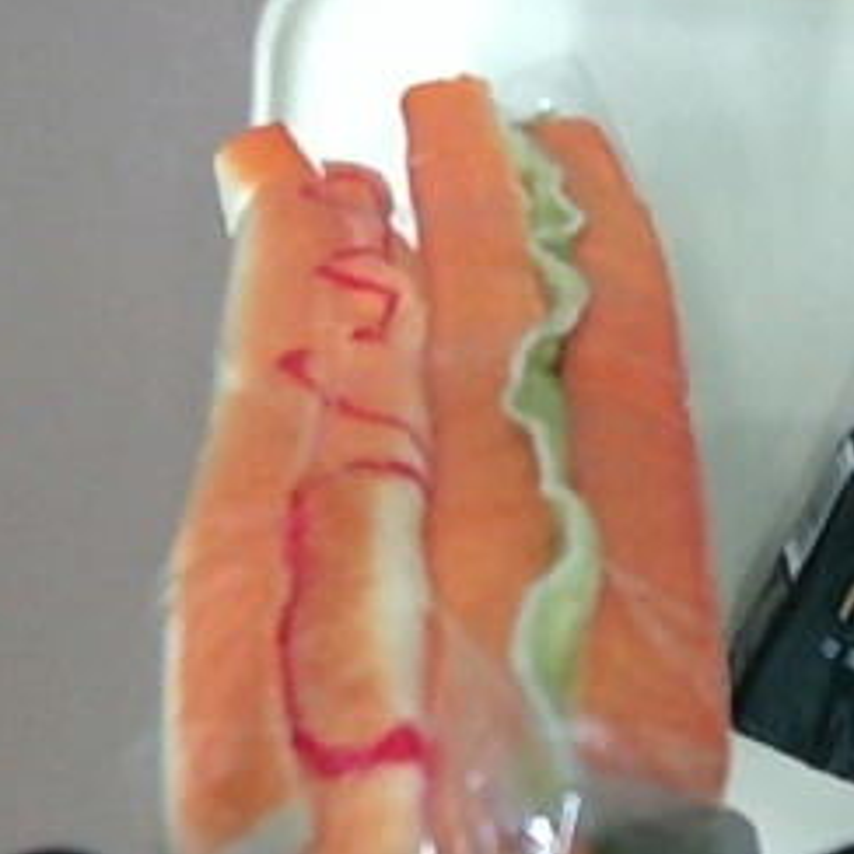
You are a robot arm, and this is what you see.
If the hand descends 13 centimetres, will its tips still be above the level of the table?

yes

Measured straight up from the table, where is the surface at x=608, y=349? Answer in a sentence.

Relative to the table, the height of the surface at x=608, y=349 is 17.7 centimetres.

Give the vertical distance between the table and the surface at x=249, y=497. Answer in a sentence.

Measured up from the table, the surface at x=249, y=497 is at 19.7 centimetres.

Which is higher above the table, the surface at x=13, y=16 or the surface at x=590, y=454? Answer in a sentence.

The one that's higher is the surface at x=590, y=454.

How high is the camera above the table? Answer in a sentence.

The lens's height over the table is 31.2 centimetres.

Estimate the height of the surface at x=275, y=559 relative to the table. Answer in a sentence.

Relative to the table, the height of the surface at x=275, y=559 is 20.3 centimetres.

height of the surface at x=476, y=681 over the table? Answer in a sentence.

Relative to the table, the height of the surface at x=476, y=681 is 21.3 centimetres.

